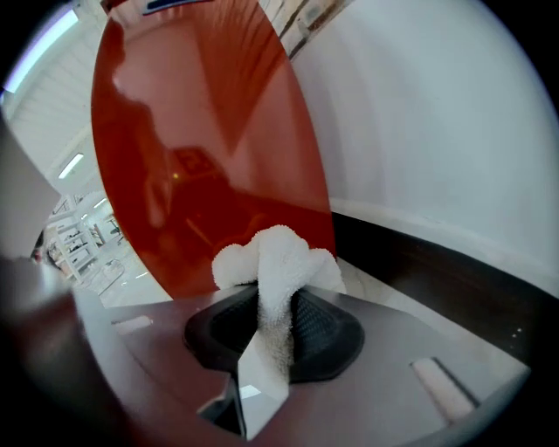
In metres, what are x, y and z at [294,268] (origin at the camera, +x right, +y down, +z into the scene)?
(0.012, 0.035, 0.091)

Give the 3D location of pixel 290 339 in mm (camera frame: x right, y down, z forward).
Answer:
(10, 97, 84)

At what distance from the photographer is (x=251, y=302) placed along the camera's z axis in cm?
7.8

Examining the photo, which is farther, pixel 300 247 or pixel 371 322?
pixel 300 247

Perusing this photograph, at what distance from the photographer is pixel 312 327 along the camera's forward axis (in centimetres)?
6.6

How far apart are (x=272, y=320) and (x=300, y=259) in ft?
0.165

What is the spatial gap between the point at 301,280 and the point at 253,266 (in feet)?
0.121

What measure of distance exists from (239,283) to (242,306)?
0.086 feet

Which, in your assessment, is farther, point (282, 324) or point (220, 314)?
point (282, 324)

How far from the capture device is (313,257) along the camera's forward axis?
0.317 ft

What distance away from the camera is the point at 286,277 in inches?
3.42

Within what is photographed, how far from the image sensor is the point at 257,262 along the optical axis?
0.316 feet

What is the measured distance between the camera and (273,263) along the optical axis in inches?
3.58

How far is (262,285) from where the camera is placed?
0.282 feet

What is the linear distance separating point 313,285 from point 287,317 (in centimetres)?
3.1

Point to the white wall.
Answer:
(437,131)

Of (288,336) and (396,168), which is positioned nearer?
(288,336)

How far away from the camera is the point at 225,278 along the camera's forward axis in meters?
0.095
